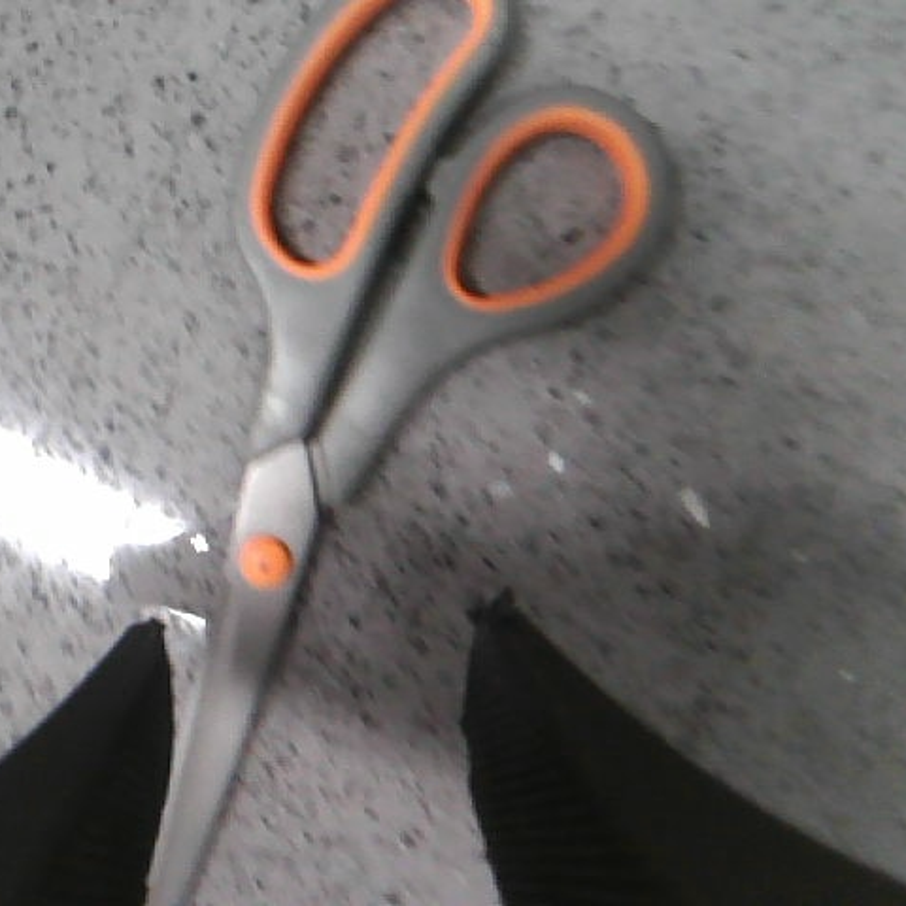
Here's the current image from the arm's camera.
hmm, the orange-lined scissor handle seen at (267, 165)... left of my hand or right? Left.
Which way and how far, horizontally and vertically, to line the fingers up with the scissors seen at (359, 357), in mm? 7 mm right / 22 mm up.
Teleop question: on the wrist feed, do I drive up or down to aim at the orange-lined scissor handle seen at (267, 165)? Up.
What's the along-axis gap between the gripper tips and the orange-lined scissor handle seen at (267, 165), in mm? Around 86 mm.
